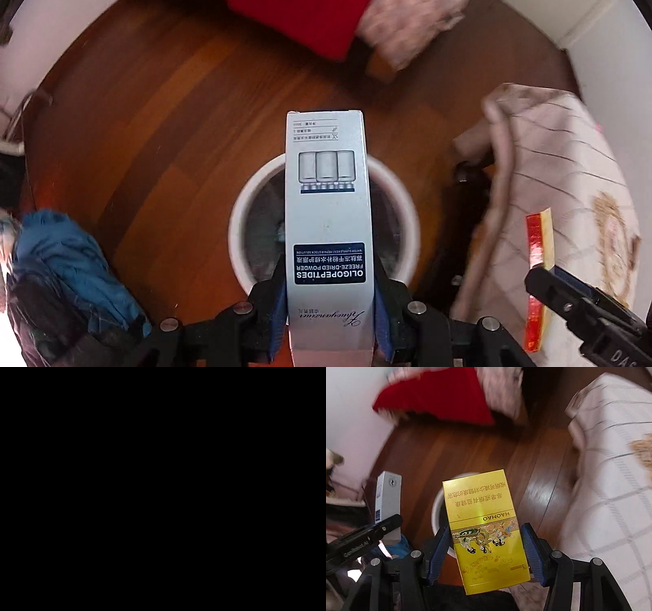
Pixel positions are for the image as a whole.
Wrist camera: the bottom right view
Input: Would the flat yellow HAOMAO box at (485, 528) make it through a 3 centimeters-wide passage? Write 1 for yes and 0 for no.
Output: 0
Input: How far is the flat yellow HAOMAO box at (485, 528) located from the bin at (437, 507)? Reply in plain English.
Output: The direct distance between the flat yellow HAOMAO box at (485, 528) and the bin at (437, 507) works out to 35 centimeters.
